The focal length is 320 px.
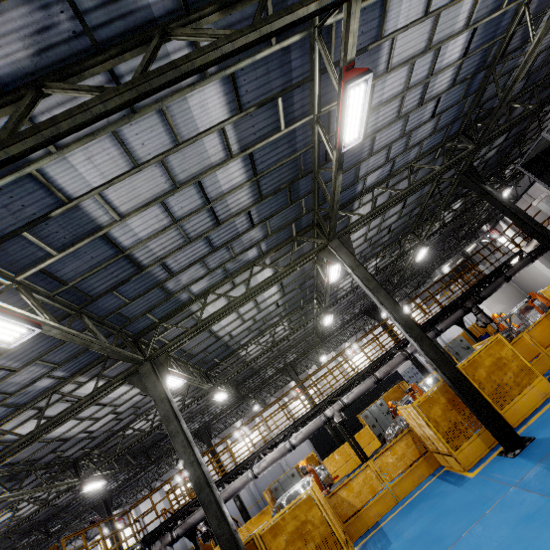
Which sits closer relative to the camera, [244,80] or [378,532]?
[244,80]

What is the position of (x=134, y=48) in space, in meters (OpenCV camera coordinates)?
(-2.04, -3.32, 4.76)

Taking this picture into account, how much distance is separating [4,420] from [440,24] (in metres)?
16.9

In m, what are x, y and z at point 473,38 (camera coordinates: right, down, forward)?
(5.90, -7.01, 9.18)

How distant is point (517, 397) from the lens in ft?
31.9

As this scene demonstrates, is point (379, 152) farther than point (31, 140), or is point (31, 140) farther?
point (379, 152)

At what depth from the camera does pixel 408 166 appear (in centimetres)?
1271

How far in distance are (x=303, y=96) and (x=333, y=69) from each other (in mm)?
1122

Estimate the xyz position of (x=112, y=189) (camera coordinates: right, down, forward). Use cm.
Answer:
(-320, -170, 647)

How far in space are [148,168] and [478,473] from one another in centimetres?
1130

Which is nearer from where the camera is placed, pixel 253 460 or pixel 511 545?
pixel 511 545

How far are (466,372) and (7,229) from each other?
1261 centimetres

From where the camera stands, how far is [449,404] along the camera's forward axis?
9.91 meters

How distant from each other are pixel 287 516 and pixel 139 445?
16265 mm

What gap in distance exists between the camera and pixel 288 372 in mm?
24416

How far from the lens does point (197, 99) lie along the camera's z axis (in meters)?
6.04

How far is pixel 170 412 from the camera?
9.59 metres

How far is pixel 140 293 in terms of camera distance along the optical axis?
373 inches

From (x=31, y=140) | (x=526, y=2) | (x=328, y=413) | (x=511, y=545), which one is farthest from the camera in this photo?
(x=328, y=413)

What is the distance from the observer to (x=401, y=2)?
6.87 metres

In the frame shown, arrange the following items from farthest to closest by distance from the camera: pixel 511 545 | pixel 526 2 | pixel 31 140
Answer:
pixel 526 2 → pixel 511 545 → pixel 31 140

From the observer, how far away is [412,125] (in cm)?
1090

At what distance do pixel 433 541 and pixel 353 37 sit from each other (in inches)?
421
